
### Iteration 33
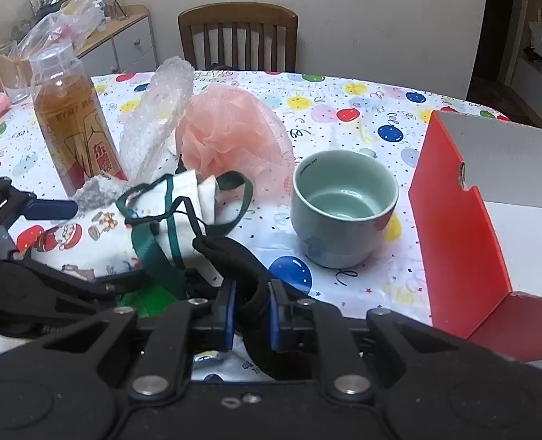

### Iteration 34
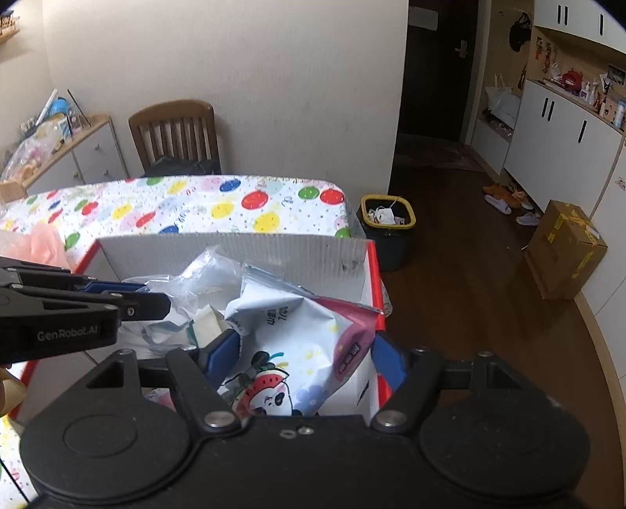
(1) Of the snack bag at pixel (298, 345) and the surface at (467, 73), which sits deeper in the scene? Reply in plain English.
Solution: Of the snack bag at pixel (298, 345) and the surface at (467, 73), the one sitting further away is the surface at (467, 73).
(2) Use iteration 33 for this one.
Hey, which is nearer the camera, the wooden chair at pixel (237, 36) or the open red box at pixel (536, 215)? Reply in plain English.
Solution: Of the wooden chair at pixel (237, 36) and the open red box at pixel (536, 215), the shallower in depth is the open red box.
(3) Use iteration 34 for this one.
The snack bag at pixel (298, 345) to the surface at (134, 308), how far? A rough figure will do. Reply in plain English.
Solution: A straight line from the snack bag at pixel (298, 345) to the surface at (134, 308) would be 92 millimetres long.
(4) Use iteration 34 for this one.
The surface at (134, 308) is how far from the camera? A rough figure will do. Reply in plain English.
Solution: The distance between the camera and the surface at (134, 308) comes out to 140 millimetres.
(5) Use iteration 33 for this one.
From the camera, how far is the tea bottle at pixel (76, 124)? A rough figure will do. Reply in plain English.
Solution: From where the picture was taken, the tea bottle at pixel (76, 124) is about 264 millimetres away.
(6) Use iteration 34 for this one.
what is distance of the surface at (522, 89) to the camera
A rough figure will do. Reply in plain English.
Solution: Along the camera's viewing axis, the surface at (522, 89) is 1366 millimetres out.
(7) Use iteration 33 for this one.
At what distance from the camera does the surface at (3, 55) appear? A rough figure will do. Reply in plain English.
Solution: The camera depth at the surface at (3, 55) is 547 millimetres.
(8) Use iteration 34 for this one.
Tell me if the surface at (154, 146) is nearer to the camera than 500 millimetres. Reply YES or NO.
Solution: NO
